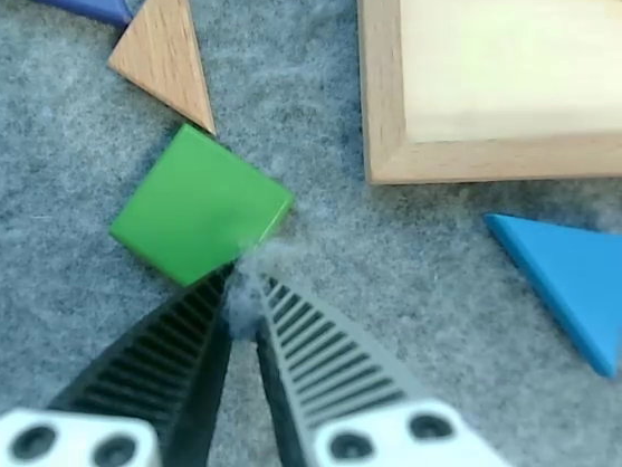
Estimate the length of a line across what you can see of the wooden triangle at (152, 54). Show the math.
Physical span: about 2.4 cm
Opposite edges: (108, 63), (197, 45)
Span in pixels = sqrt((197 - 108)^2 + (63 - 45)^2) = 91 px
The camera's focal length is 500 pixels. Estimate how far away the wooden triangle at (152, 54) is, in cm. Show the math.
Distance from the camera = focal length * physical span / span in pixels = 500 * 2.4 / 91 = 13.2 cm
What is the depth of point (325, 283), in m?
0.135
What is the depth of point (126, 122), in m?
0.143
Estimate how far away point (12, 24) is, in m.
0.147
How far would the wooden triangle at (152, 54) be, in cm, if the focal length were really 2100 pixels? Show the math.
Distance from the camera = focal length * physical span / span in pixels = 2100 * 2.4 / 91 = 55.4 cm
